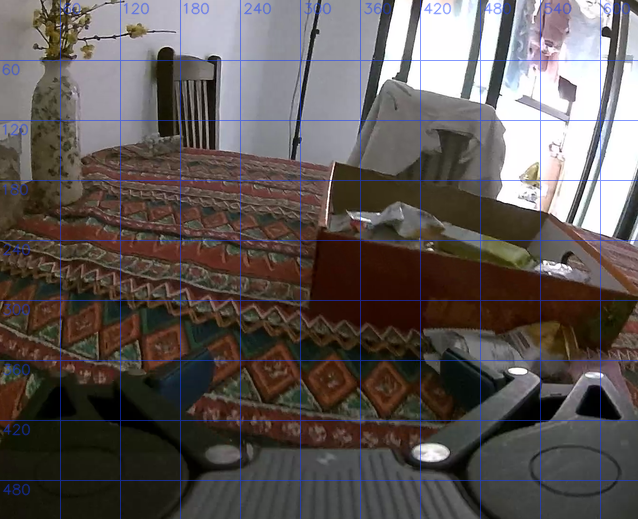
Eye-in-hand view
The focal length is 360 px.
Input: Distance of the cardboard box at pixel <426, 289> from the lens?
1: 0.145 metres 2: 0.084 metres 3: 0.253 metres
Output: 3
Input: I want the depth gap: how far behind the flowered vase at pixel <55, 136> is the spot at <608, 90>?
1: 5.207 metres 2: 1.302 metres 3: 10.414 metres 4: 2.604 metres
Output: 2
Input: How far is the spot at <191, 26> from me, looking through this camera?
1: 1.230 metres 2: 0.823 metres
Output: 2
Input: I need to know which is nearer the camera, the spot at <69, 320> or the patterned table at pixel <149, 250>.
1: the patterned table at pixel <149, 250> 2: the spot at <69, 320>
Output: 2
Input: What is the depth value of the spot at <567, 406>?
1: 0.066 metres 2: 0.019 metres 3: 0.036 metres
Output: 1
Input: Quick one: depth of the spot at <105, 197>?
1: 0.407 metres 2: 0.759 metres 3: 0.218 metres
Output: 1
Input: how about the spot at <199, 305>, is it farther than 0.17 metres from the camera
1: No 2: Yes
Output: 2
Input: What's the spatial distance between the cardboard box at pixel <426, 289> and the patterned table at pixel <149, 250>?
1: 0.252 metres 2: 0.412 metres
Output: 1
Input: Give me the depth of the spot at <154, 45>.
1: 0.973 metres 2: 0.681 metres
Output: 2
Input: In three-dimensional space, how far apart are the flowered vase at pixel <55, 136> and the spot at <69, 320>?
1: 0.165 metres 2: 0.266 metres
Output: 2
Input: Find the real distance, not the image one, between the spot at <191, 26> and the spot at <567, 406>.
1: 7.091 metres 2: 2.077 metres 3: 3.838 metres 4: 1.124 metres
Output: 4
